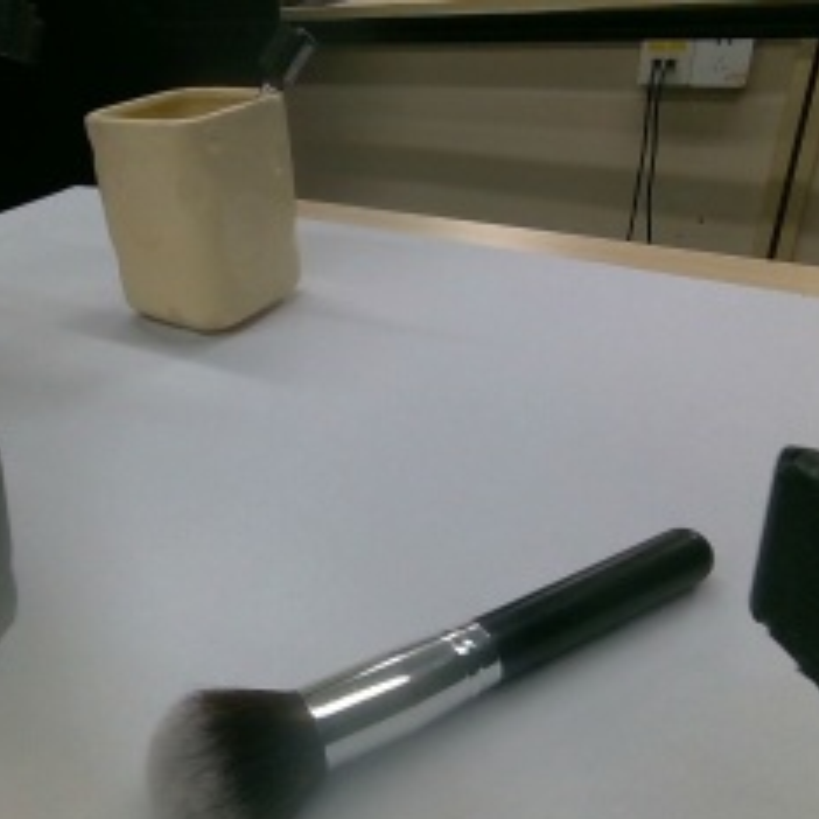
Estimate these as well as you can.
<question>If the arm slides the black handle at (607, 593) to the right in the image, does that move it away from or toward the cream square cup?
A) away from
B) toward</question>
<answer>A</answer>
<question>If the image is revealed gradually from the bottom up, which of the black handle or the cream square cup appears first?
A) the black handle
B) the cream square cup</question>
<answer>A</answer>
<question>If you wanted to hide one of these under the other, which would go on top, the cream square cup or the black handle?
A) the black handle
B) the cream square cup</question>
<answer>B</answer>
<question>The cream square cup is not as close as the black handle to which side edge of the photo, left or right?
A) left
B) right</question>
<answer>B</answer>
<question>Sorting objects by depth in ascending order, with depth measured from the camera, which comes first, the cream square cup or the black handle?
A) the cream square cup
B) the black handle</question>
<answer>B</answer>
